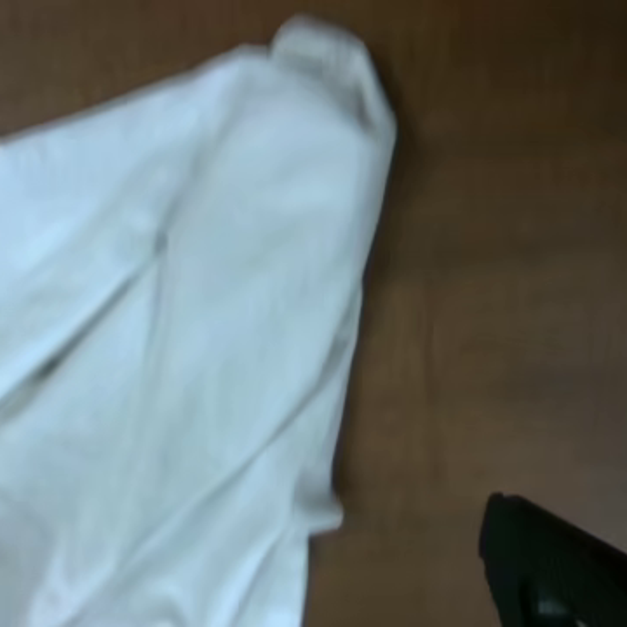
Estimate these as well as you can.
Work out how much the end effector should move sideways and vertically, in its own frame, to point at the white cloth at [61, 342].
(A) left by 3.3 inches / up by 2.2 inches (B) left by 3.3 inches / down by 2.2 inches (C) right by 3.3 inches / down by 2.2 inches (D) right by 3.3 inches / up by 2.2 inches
B
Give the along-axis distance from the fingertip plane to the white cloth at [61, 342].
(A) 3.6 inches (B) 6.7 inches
B
